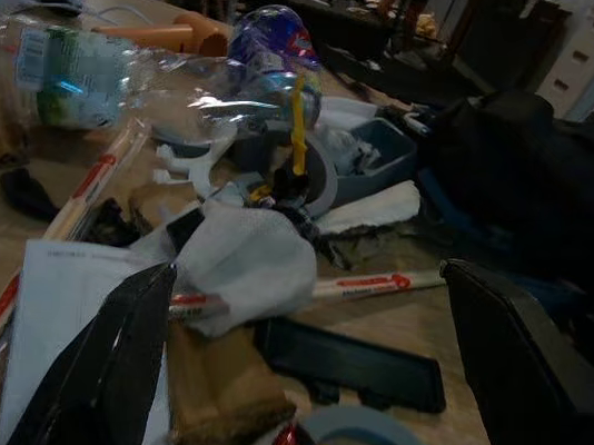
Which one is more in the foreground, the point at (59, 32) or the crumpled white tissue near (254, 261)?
The crumpled white tissue near (254, 261)
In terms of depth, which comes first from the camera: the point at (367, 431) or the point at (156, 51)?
The point at (367, 431)
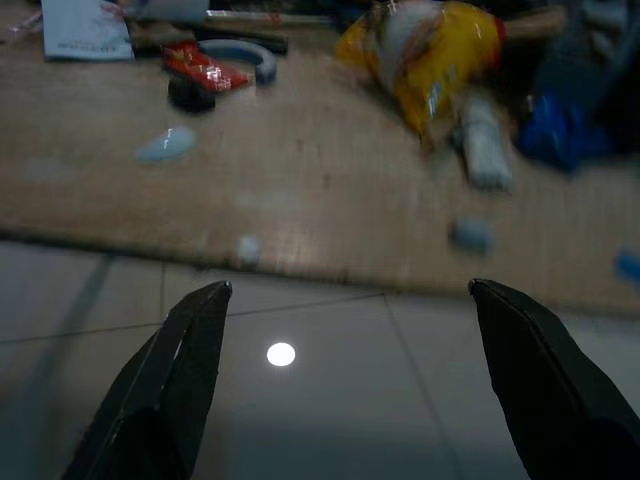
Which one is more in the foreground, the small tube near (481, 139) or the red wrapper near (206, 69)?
The small tube
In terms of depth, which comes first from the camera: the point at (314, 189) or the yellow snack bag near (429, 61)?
The point at (314, 189)
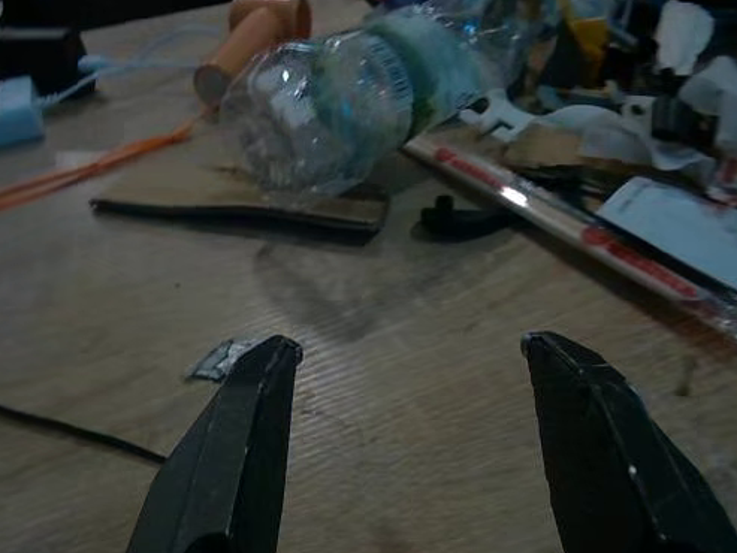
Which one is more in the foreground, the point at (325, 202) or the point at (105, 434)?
The point at (105, 434)
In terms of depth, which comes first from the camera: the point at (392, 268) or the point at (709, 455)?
The point at (709, 455)
